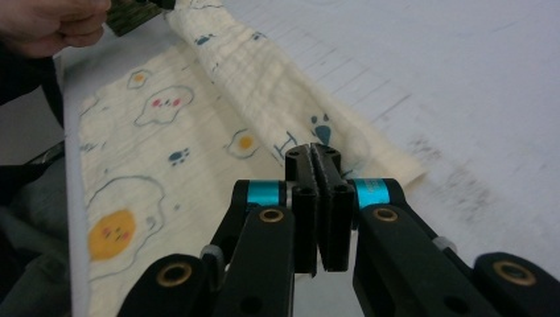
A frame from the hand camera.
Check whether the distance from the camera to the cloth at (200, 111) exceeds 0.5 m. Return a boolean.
false
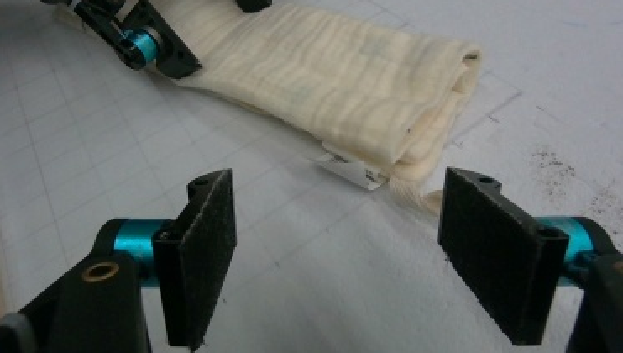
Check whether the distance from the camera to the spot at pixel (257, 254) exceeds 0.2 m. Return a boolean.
false
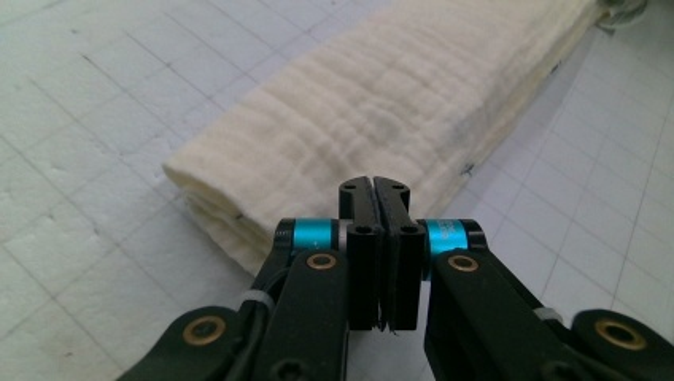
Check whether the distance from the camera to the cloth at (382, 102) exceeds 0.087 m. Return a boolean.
true
